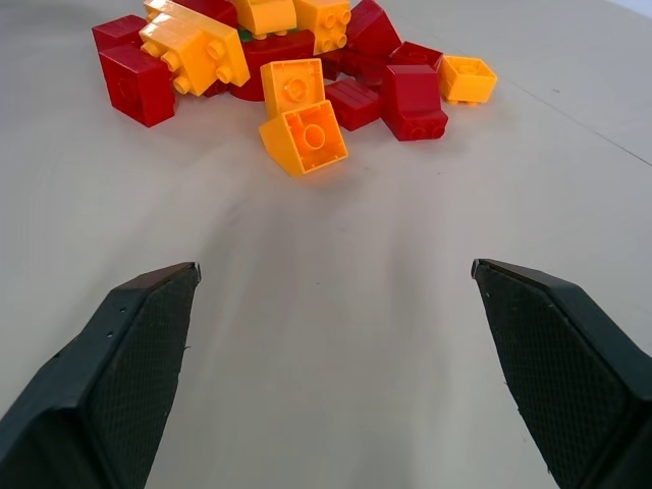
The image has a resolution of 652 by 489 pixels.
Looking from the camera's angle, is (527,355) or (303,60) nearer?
(527,355)

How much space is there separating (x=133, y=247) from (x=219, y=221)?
0.038m

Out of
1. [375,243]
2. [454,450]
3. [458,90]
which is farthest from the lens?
[458,90]

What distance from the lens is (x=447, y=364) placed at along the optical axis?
0.153m

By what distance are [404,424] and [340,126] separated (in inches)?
6.82

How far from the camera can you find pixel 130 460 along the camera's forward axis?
65 mm

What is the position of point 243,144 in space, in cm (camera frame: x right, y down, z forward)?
(-4.2, -5.5, 22.3)

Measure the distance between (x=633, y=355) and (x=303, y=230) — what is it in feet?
0.465

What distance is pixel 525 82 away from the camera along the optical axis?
1.093 feet

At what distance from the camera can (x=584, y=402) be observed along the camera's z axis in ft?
0.208

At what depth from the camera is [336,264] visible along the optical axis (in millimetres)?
179

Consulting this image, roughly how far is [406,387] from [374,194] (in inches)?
4.06

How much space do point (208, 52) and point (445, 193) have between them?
14.7 cm

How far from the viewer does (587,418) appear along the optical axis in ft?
0.207

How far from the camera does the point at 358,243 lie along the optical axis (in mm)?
188

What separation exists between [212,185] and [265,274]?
2.31 inches

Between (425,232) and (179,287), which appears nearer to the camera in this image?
(179,287)

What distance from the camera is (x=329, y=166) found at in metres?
0.221

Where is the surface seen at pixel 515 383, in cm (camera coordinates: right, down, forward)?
(4.1, 2.9, 8.3)

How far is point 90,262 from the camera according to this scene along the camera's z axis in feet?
0.519

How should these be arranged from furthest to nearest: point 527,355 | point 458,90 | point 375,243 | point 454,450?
point 458,90
point 375,243
point 454,450
point 527,355

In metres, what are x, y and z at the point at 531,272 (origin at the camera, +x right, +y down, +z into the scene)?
(0.045, 0.006, 0.085)

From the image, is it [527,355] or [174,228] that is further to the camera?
[174,228]
